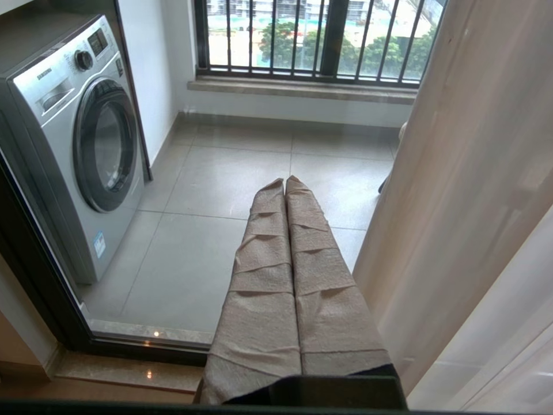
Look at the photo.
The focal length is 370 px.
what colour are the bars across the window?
The window bars are black.
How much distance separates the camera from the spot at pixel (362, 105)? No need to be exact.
~7 ft
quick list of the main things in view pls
A washing machine, a barred window, a tiled floor, a pale curtain and the gripper's two taped fingers.
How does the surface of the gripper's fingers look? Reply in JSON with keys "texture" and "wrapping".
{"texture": "rough, fabric-like", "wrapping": "overlapping strips of tape"}
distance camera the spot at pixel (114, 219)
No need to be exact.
~4 ft
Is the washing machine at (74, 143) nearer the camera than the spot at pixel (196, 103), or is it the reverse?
the washing machine at (74, 143)
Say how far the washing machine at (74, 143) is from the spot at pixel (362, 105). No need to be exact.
~5 ft
